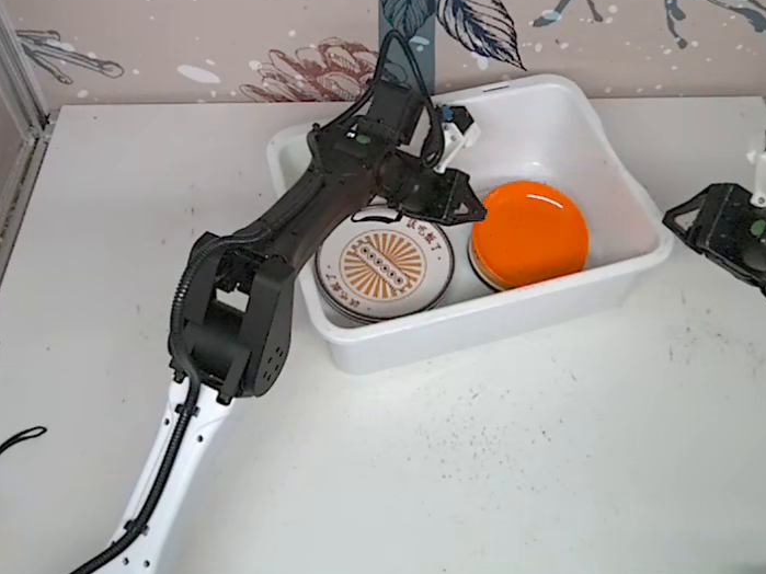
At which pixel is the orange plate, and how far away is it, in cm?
(527, 230), 102.6 cm
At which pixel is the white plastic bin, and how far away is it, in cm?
(552, 128), 111.9 cm
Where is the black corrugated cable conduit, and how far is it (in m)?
(98, 563), 0.660 m
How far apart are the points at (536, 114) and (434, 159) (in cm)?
21.4
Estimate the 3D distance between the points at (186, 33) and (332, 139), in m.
0.43
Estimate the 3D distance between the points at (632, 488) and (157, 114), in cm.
86.4
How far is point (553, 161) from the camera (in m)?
1.13
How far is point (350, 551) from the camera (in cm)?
82.5
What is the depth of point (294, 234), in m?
0.71
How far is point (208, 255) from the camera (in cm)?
68.0
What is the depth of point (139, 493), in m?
0.68
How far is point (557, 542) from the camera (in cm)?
82.9
